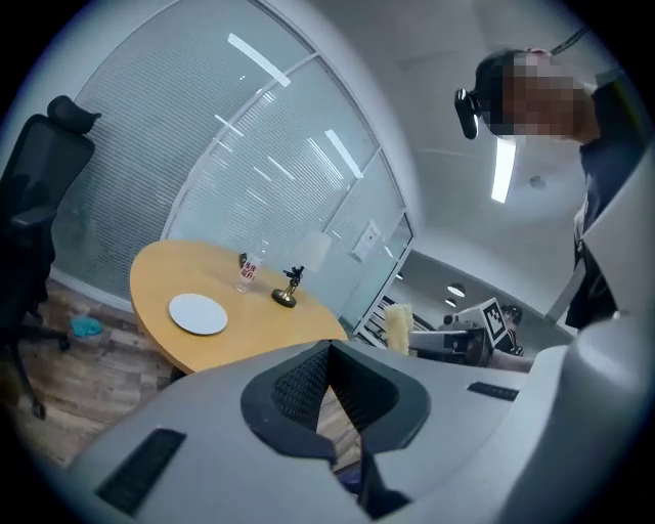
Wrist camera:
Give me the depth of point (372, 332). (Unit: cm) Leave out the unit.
305
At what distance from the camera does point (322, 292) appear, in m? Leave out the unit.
1.79
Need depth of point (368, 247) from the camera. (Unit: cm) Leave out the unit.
202
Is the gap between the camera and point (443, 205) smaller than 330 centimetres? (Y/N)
Y
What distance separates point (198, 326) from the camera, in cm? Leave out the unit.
29
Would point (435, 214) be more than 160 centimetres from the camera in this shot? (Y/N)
Y
